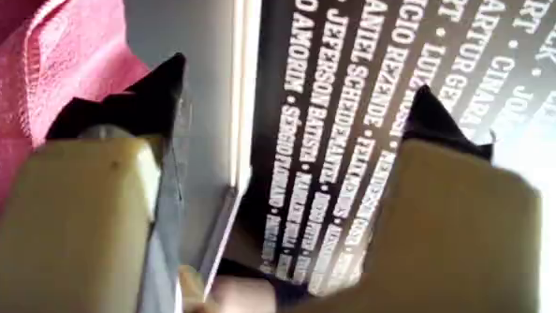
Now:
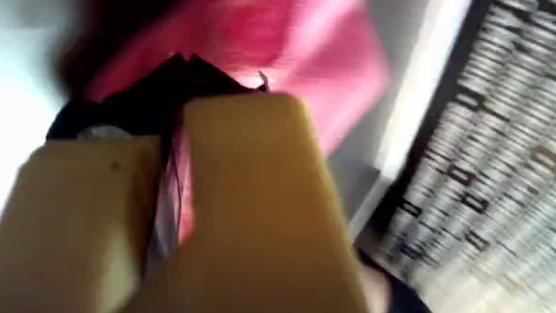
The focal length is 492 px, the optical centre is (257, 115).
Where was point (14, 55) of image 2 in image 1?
out of view
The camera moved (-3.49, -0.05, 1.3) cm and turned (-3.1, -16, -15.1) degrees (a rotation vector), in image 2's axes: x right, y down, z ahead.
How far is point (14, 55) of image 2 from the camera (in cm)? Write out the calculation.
Same point in image 1: out of view, so can't triangulate
Depth by eye: about 12.3 cm
